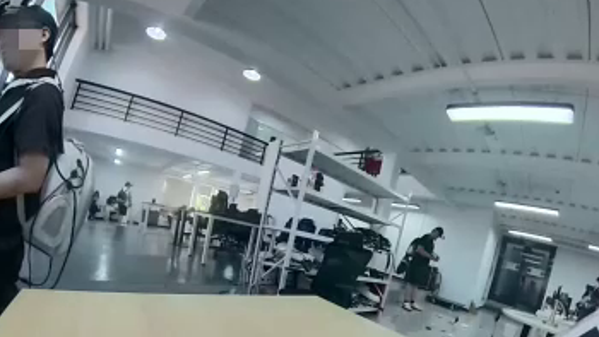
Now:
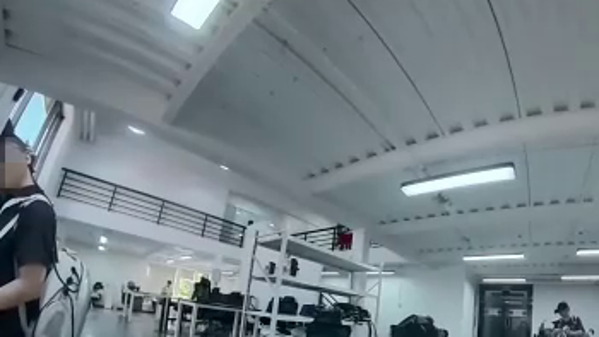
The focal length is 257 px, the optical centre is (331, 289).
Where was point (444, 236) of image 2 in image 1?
[479, 176]
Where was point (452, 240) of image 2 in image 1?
[487, 182]
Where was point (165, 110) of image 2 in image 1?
[189, 3]
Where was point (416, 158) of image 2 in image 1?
[468, 79]
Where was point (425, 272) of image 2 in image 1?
[451, 213]
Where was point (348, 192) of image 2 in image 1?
[385, 109]
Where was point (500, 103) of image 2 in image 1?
[571, 38]
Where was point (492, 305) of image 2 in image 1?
[511, 259]
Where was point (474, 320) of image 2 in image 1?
[491, 271]
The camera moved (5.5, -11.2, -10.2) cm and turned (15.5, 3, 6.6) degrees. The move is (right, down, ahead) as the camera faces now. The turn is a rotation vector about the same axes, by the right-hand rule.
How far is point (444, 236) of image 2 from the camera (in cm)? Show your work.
Same point in image 1: (479, 176)
Lens distortion: too large to triangulate
Estimated depth: about 482.9 cm
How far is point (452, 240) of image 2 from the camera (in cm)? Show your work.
Same point in image 1: (487, 182)
Lens distortion: too large to triangulate
Estimated depth: about 494.9 cm
